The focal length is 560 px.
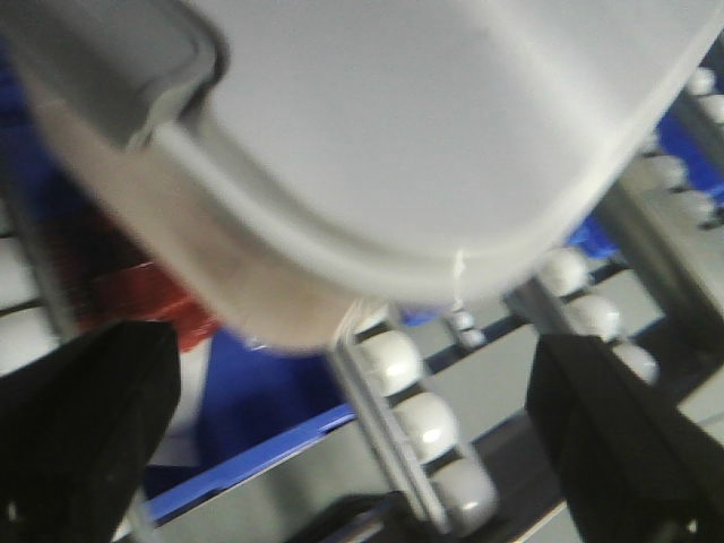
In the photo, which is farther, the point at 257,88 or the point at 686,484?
the point at 257,88

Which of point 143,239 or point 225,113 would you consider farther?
point 143,239

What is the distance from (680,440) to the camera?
8.5 cm

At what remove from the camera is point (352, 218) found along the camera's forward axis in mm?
163

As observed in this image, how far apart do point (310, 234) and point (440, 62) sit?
0.094m

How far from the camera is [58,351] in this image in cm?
10.2

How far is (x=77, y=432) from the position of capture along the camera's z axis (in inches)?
3.39

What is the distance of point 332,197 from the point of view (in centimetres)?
16.3

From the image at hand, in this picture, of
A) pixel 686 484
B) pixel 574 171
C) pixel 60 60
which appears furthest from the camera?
pixel 574 171

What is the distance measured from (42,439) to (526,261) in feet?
0.527

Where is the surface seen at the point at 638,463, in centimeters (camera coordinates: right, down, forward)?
(4.3, 3.2, 8.4)

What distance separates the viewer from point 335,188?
165 millimetres

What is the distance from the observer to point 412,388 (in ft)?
0.932

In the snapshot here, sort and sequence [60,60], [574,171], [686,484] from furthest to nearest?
[574,171]
[60,60]
[686,484]

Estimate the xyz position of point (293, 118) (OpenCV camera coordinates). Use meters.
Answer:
(-0.017, -0.040, 0.170)

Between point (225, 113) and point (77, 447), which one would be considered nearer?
point (77, 447)

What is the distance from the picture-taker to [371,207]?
0.168 meters

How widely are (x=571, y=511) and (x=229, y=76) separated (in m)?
0.136

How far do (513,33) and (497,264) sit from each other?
0.347 ft

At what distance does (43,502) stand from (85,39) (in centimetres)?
11.4

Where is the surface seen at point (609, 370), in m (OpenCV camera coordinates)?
(0.048, 0.022, 0.103)

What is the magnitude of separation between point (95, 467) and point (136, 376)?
22 millimetres

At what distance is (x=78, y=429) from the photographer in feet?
0.285
